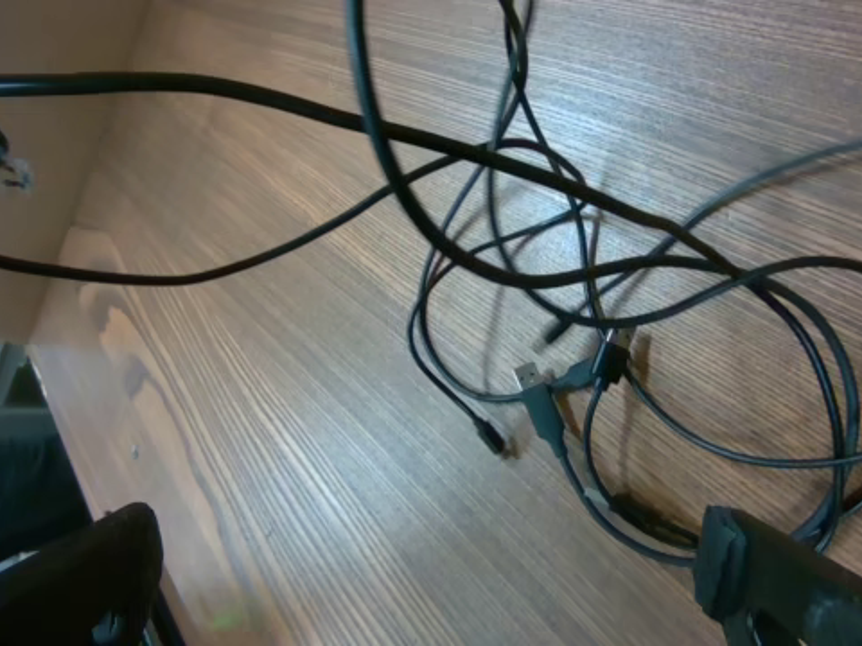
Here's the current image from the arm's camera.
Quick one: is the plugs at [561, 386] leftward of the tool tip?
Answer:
nope
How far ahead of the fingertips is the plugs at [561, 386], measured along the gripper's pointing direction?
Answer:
18.5 cm
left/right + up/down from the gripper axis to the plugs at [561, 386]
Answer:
6.1 cm right; 8.2 cm down
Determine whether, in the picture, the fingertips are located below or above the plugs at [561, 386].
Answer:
below
